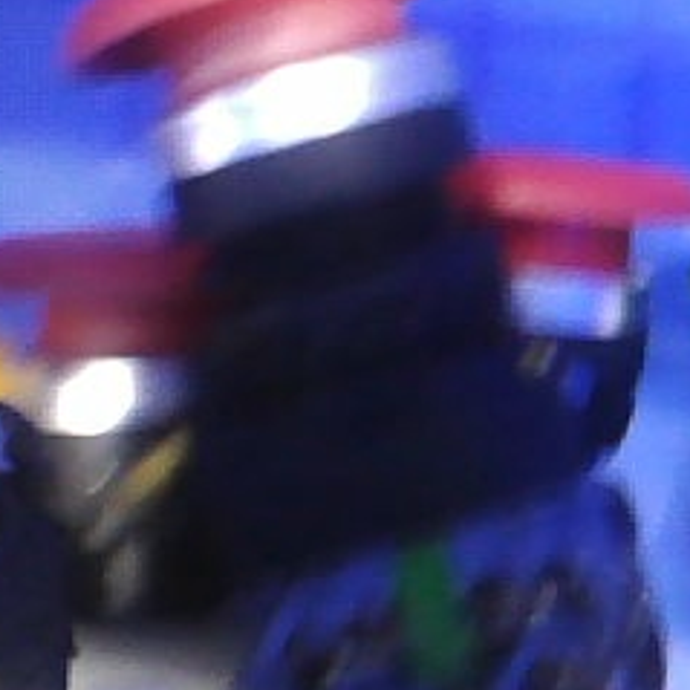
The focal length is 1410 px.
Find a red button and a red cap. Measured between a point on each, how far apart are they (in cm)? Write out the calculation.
Red button: at (122, 293), depth ≈ 13.7 cm
Red cap: at (229, 10), depth ≈ 11.7 cm
Offset in the image plane ≈ 2.8 cm
Depth offset = 13.7 − 11.7 = 2.0 cm
Straight-line distance = √(offset in the image plane² + depth offset²) = √(2.8² + 2.0²) = 3.4 cm
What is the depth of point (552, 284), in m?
0.142
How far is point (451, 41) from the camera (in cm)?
17.3
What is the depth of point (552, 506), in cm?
11.7
